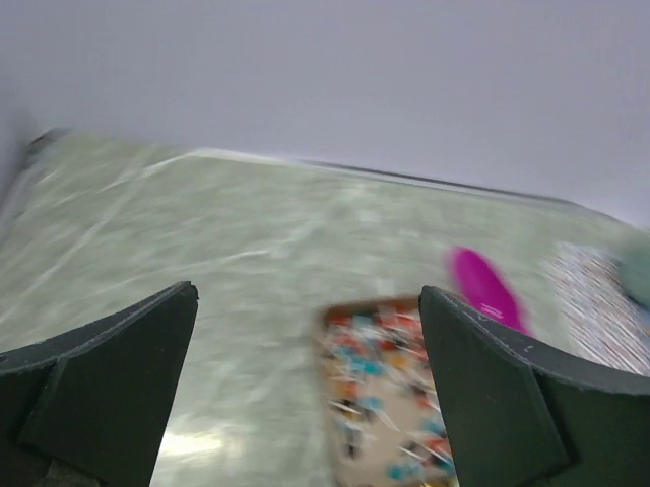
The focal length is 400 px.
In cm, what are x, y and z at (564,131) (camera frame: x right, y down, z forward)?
(34.2, -16.3, 55.9)

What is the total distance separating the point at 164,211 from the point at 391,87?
1.116 ft

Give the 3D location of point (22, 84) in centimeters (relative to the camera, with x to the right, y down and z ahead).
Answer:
(-36.5, -19.6, 47.7)

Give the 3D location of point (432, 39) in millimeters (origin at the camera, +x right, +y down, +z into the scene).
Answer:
(121, -231, 440)

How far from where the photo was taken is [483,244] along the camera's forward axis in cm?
60.5

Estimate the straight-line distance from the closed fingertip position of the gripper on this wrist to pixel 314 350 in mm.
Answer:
335

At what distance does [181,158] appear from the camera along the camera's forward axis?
23.26 inches

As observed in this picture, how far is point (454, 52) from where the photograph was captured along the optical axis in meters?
0.454

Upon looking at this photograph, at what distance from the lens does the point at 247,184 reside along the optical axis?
58.7 cm

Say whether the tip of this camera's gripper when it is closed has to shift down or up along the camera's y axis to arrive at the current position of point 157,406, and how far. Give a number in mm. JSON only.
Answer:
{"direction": "down", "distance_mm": 29}

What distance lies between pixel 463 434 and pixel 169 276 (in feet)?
1.462

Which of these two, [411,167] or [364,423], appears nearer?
[364,423]

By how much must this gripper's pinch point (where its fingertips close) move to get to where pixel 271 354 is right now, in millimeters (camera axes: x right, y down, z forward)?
(-54, 107, 308)

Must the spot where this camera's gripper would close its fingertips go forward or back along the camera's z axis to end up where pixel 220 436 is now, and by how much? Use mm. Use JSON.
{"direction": "forward", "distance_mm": 253}

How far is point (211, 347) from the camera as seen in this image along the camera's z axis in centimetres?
44.9

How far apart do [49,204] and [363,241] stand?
420 mm

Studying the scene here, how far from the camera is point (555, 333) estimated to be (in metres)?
0.540

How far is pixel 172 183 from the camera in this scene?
565 mm

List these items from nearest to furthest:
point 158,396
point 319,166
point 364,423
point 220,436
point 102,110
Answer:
1. point 158,396
2. point 220,436
3. point 364,423
4. point 102,110
5. point 319,166

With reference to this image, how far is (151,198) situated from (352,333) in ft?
1.074

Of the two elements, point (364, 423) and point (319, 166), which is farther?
point (319, 166)

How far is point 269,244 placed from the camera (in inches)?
21.17

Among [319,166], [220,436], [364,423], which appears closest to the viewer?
[220,436]

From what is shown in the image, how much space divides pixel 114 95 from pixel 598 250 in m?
0.752

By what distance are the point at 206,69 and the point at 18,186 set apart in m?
0.299

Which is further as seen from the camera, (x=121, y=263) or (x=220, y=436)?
(x=121, y=263)

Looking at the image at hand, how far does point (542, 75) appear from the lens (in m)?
0.481
